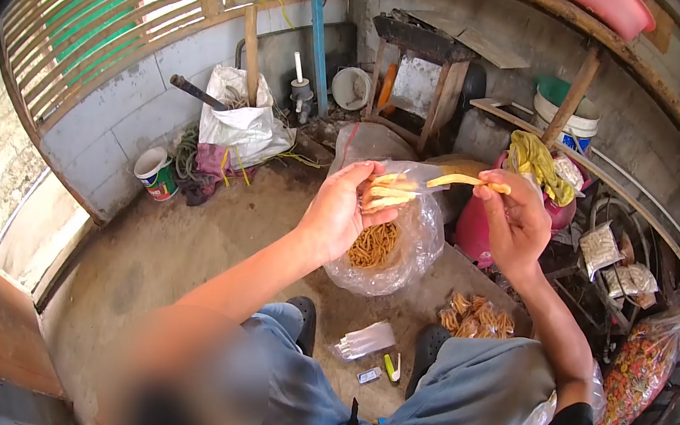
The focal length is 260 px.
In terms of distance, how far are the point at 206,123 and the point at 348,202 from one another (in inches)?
37.81

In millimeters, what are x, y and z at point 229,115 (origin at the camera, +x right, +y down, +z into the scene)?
(-412, -367, 878)

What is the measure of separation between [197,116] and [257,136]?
41.9 centimetres

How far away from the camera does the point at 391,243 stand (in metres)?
0.821

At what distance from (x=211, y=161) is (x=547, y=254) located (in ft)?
5.032

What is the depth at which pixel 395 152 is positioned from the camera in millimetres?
1007

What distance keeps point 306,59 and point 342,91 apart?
0.950 feet

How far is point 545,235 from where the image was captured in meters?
0.195

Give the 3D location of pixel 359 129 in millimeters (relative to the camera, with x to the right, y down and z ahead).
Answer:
(78, -340, 1042)

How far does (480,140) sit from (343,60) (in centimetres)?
102.5

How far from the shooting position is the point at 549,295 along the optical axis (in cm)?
23.4

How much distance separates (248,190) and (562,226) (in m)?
1.228

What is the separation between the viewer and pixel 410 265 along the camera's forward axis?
2.262 ft

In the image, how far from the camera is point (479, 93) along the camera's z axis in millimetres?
1070

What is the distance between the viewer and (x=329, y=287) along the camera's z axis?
2.725 feet

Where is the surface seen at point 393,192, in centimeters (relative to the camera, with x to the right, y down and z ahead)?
(6.0, -2.2, 29.0)

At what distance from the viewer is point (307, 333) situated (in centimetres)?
69.2

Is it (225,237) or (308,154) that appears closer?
(225,237)

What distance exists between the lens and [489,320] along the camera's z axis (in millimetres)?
701
